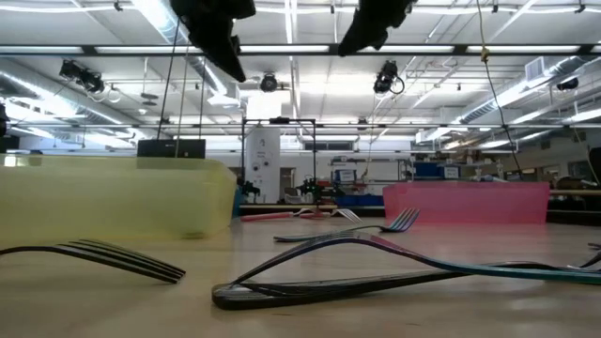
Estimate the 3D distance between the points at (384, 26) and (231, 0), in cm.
22.2
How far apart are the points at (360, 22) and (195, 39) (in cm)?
22.4
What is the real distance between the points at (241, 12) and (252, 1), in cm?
3.4
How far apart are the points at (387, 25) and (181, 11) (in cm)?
25.7
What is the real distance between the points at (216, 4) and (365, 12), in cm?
21.1
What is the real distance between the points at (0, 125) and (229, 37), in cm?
33.1
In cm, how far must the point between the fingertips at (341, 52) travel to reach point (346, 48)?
1.4
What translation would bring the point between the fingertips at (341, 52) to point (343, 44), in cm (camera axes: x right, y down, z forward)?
0.1, -0.5, -1.3
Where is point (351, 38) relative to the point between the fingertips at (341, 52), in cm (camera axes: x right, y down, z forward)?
1.1, -1.1, -1.6
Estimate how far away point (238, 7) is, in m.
0.462
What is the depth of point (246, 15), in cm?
48.9
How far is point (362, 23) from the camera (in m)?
0.401
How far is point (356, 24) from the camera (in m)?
0.401
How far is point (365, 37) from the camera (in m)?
0.402
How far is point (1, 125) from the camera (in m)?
0.415
